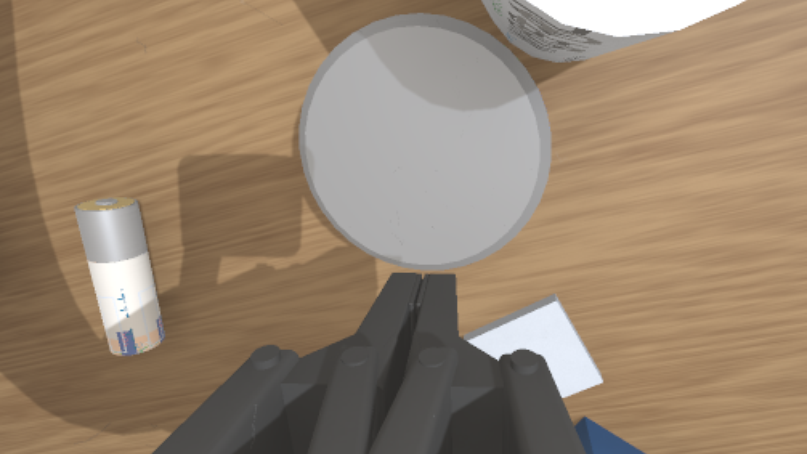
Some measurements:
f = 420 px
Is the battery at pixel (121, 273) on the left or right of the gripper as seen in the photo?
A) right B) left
B
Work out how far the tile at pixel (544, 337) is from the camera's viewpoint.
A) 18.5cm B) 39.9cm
A
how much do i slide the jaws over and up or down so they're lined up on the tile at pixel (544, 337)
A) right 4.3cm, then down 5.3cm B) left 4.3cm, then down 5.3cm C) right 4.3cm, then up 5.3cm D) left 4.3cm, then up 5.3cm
A
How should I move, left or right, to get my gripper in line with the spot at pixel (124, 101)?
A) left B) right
A
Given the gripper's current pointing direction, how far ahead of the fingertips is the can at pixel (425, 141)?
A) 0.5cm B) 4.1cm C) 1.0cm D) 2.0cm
B
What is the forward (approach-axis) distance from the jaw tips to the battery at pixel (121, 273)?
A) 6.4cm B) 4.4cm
A
